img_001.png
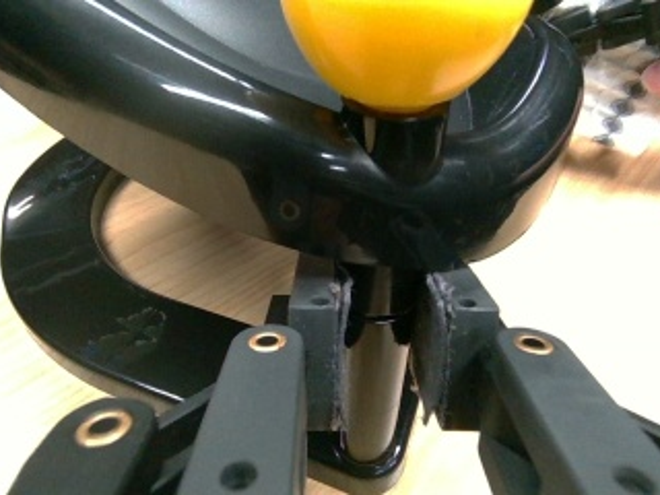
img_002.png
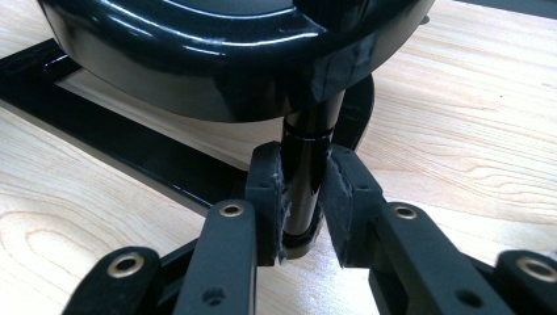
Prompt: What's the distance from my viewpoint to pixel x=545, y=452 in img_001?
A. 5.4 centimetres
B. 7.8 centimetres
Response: A.

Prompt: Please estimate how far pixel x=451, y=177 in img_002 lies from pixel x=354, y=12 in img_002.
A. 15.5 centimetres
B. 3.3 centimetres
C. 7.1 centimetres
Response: A.

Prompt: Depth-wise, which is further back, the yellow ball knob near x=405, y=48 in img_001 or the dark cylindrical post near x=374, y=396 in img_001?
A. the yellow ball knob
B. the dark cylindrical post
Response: B.

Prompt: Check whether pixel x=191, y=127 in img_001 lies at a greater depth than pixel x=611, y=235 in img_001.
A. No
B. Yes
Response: A.

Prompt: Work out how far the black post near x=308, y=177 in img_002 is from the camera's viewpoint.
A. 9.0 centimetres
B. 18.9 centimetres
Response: A.

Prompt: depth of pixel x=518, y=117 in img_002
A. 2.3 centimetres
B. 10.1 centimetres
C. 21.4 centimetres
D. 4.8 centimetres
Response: C.

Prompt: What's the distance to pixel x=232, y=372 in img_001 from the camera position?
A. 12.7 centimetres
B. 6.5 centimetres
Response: B.

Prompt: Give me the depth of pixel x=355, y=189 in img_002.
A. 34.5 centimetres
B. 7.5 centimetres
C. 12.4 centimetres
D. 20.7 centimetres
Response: B.

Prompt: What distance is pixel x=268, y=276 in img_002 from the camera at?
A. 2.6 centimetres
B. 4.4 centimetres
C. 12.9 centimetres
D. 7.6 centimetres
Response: C.

